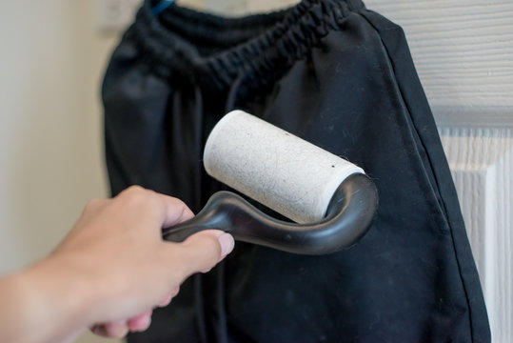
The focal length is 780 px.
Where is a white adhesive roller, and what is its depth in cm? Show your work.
Location: (274, 166)
Edges: (209, 137), (333, 192)
Apparent size = sqrt((333 - 209)^2 + (192 - 137)^2) = 136 px
Real size ≈ 9.8 cm
Depth = focal length * real size / apparent size = 780 * 9.8 / 136 = 56.2 cm
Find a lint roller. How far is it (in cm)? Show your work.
Location: (282, 189)
Edges: (206, 168), (373, 217)
Apparent size = sqrt((373 - 206)^2 + (217 - 168)^2) = 174 px
Real size ≈ 12.1 cm
Depth = focal length * real size / apparent size = 780 * 12.1 / 174 = 54.2 cm
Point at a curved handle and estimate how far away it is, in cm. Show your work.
Location: (283, 232)
Edges: (165, 229), (374, 215)
Apparent size = sqrt((374 - 165)^2 + (229 - 215)^2) = 209 px
Real size ≈ 14.1 cm
Depth = focal length * real size / apparent size = 780 * 14.1 / 209 = 52.6 cm
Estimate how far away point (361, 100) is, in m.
0.590
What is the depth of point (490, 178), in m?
0.600
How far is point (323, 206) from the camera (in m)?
0.532
